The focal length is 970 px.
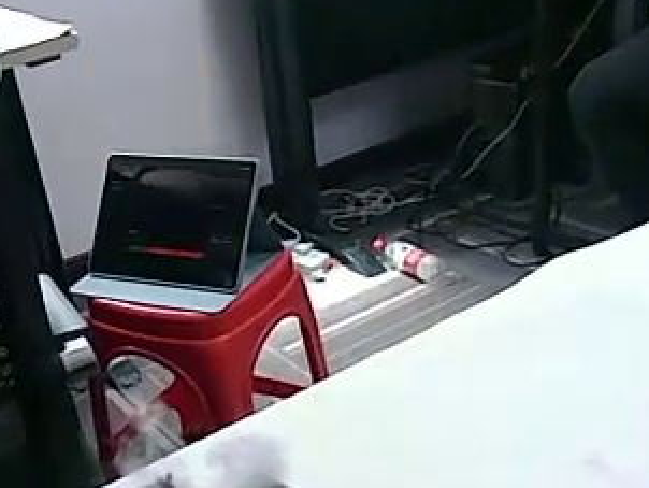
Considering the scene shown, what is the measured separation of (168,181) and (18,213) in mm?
665

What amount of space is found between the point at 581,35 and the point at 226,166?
3.698ft

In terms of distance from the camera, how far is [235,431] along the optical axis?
0.545 metres

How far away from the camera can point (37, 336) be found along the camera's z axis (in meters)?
0.775

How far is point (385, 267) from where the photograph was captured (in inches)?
87.26

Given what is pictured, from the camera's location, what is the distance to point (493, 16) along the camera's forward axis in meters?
2.544

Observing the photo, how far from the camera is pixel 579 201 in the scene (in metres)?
2.390

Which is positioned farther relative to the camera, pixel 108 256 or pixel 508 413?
pixel 108 256

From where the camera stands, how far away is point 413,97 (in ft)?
8.658

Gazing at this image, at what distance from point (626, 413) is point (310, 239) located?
1.846m

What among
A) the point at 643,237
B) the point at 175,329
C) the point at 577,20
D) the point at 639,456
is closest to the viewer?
the point at 639,456

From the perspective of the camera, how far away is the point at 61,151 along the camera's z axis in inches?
85.89

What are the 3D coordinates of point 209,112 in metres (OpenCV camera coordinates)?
(-0.279, -0.317, 2.366)

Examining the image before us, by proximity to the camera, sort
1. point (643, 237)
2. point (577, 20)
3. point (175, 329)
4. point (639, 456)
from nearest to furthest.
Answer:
point (639, 456), point (643, 237), point (175, 329), point (577, 20)

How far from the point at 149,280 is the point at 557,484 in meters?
0.973

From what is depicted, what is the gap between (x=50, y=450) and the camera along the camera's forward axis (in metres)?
0.812

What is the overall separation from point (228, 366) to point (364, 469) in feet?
2.705

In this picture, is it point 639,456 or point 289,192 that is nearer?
point 639,456

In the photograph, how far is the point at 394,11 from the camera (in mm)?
2384

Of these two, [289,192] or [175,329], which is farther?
[289,192]

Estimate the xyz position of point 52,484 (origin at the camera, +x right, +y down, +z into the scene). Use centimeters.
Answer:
(-23.9, 21.2, 82.6)

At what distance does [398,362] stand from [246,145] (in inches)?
74.96

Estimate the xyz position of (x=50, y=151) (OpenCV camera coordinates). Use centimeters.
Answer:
(-61.8, -21.0, 216.6)
